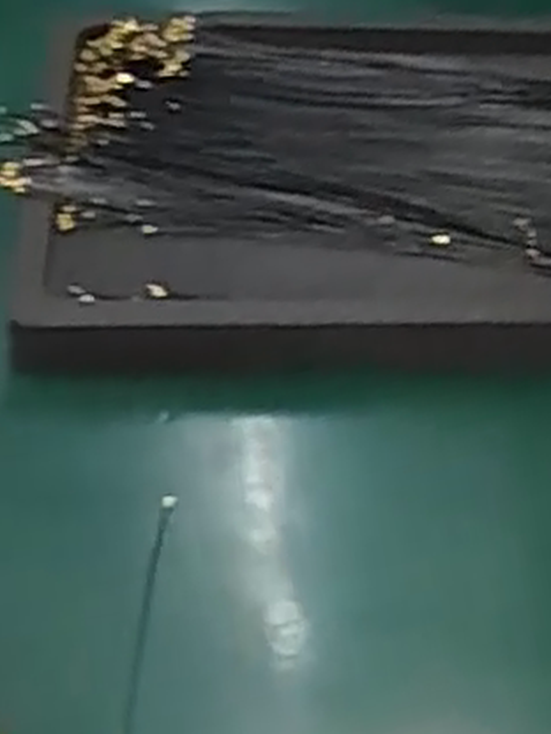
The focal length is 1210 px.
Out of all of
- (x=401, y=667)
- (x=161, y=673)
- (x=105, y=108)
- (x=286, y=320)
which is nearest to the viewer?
(x=161, y=673)

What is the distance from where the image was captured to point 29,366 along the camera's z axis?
0.348 m

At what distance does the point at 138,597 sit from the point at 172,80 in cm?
19.4

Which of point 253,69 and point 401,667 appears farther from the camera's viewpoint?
point 401,667

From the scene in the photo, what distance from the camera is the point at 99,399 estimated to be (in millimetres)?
351

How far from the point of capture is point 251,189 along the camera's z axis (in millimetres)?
388

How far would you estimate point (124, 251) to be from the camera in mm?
371

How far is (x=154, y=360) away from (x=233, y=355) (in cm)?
2.3

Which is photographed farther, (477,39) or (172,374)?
(477,39)

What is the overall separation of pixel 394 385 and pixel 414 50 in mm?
143

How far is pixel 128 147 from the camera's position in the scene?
393 mm

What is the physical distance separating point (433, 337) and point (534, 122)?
105mm

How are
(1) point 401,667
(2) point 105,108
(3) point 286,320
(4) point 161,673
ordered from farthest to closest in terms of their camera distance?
(1) point 401,667 → (2) point 105,108 → (3) point 286,320 → (4) point 161,673

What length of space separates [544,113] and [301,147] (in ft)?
0.280

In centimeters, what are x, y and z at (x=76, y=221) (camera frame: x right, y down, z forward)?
(-6.1, -4.5, 37.8)

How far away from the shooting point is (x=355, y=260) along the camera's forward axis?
36.9 cm

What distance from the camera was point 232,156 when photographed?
1.300 feet

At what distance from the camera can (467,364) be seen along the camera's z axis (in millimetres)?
359

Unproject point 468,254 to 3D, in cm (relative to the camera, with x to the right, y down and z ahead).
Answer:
(6.0, -3.5, 37.3)

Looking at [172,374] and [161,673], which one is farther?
[172,374]

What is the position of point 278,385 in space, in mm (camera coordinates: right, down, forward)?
(1, 5, 362)

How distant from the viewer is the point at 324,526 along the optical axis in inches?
21.48
